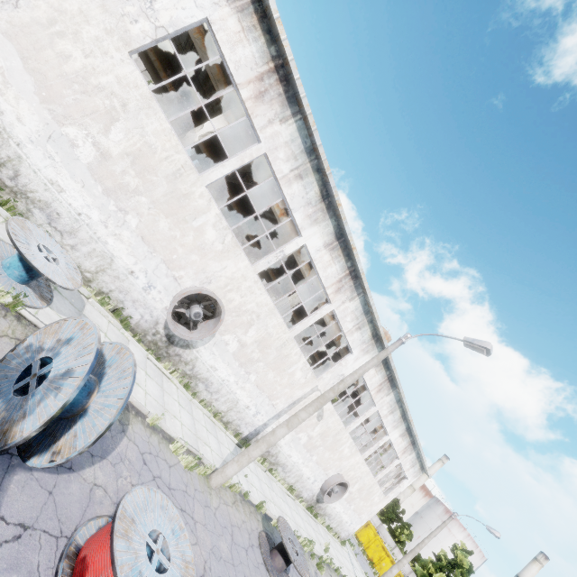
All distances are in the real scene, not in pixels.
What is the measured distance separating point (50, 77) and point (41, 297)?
601 cm

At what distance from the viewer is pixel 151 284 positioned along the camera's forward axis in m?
10.9

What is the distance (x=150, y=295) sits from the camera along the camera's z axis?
11.1 m

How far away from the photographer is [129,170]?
9367 millimetres

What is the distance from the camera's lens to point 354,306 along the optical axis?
15664 millimetres

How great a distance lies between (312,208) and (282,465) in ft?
51.7

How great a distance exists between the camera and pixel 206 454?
10906 mm

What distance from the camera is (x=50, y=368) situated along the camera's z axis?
4.29 m

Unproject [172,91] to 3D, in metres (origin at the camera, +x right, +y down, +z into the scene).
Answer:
(-8.56, -14.55, 21.31)

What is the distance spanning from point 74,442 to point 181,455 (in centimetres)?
540

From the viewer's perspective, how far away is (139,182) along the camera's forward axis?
9594mm

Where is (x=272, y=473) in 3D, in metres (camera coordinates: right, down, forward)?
(-0.95, 11.18, 17.41)

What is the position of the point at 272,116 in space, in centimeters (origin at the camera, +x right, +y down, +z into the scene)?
(-58, -626, 1052)

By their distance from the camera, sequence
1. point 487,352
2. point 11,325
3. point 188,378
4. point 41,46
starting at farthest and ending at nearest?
point 188,378 → point 487,352 → point 41,46 → point 11,325

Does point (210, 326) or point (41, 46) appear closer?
point (41, 46)

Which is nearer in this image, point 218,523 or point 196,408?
point 218,523

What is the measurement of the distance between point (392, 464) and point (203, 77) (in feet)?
106

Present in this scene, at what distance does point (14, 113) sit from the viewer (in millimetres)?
7855

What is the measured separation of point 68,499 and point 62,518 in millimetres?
333

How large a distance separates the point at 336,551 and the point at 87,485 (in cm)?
2400

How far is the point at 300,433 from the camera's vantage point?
58.2ft

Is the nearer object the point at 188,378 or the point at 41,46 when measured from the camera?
the point at 41,46

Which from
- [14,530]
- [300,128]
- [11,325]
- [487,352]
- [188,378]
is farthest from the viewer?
[188,378]
